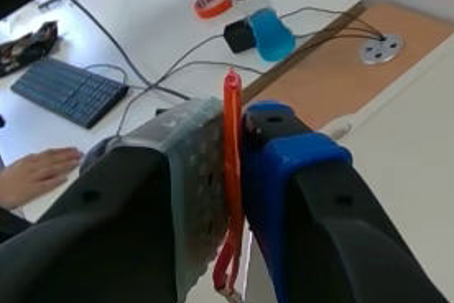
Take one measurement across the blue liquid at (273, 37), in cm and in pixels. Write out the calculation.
True span ≈ 9.6 cm
Endpoints: (259, 10), (284, 58)
Apparent span = √((284 - 259)² + (58 - 10)²) = 54 px
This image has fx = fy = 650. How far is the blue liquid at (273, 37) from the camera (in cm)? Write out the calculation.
Distance from the camera = focal length × true span / apparent span = 650 × 9.6 / 54 = 115.6 cm
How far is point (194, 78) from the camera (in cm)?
121.2
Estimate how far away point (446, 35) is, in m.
1.028
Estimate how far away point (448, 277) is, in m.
0.450
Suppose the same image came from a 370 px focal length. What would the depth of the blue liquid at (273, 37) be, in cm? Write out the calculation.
Distance from the camera = focal length × true span / apparent span = 370 × 9.6 / 54 = 65.8 cm
